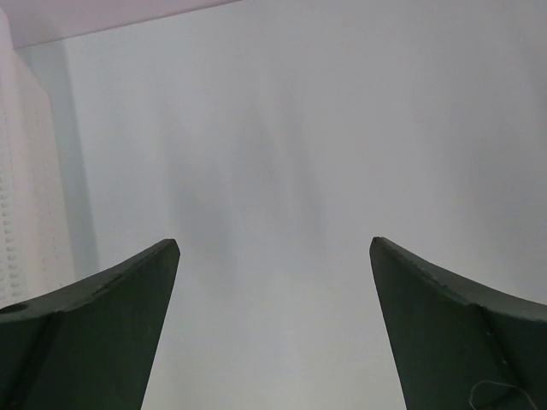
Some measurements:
Along the camera's viewing axis, point [145, 37] is 383mm out.
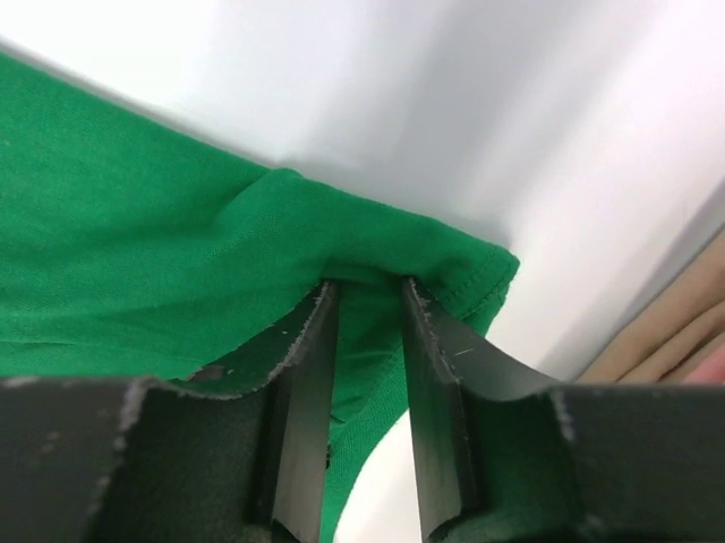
Along the camera's viewing axis, point [566, 27] is 137mm out.
